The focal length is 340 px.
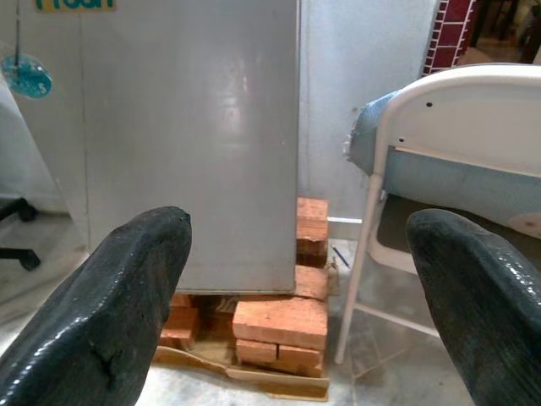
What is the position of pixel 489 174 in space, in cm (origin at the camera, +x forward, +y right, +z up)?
(55.0, 35.2, 4.2)

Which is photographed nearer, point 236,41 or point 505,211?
point 236,41

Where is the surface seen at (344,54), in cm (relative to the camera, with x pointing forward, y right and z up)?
(89.9, 19.2, 38.3)

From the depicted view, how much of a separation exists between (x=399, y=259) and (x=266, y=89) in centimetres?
40.0

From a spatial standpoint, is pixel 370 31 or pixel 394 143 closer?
pixel 394 143

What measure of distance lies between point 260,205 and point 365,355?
1.725 ft

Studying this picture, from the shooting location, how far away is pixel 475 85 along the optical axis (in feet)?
1.393

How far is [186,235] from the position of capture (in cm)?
9.4

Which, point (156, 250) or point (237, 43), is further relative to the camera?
point (237, 43)

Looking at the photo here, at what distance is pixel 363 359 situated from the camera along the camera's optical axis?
0.872 metres

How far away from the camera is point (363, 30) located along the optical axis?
2.824 ft

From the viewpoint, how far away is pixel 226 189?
623 mm

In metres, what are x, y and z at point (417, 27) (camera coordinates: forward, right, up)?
(0.837, 0.358, 0.425)

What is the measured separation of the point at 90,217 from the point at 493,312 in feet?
2.389

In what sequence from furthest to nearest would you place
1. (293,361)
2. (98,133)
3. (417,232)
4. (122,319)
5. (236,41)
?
(293,361) → (98,133) → (236,41) → (417,232) → (122,319)

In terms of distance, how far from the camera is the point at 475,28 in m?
0.821

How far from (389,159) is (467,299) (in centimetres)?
57.5

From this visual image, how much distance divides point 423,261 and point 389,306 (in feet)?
3.236

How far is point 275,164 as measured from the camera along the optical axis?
1.943 feet

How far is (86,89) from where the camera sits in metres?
0.521

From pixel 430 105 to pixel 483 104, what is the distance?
6.4 centimetres

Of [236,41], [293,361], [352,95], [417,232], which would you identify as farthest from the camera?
[352,95]

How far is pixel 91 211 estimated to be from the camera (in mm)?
664
